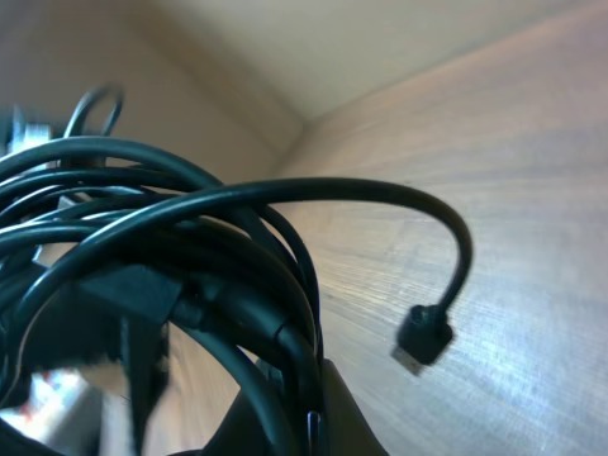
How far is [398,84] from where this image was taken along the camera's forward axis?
2.282 feet

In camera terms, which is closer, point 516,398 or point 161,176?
point 161,176

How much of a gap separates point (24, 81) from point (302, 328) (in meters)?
0.990

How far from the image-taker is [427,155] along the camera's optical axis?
47.4 centimetres

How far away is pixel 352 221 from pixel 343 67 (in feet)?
1.246

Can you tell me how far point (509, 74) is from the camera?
0.446 metres

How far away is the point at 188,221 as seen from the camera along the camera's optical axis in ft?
0.262

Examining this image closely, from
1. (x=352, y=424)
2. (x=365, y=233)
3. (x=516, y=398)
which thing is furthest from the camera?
(x=365, y=233)

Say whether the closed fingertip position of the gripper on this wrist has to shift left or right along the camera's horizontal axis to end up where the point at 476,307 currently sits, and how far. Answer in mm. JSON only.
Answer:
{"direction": "right", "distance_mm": 123}

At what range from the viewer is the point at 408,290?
354 mm

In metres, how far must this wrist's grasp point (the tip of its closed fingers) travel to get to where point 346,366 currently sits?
0.275

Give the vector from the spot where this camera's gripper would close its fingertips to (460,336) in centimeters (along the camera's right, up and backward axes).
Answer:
(10.9, -4.0, -18.9)

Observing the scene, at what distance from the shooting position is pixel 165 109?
914 mm

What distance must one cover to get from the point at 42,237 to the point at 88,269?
0.012m

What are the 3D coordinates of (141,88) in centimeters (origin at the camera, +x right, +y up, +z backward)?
(-35.9, 30.9, -89.5)

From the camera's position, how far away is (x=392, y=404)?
0.292 metres

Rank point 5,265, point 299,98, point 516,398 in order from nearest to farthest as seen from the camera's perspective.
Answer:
point 5,265 < point 516,398 < point 299,98

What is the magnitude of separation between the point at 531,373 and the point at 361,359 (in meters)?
0.142

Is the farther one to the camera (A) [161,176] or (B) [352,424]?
(A) [161,176]

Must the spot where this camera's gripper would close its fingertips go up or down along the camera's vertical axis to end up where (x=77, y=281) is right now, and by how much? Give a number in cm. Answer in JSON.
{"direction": "up", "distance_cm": 2.4}

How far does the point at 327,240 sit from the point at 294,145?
497mm

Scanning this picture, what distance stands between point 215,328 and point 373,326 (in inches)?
11.75

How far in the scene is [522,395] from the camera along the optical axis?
22.8 centimetres

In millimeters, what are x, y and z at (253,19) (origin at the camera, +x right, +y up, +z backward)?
(-98, 407, -795)

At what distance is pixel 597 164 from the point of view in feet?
0.937

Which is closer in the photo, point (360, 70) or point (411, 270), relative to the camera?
point (411, 270)

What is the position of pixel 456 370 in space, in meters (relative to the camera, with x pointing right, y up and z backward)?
(0.100, -0.093, -0.269)
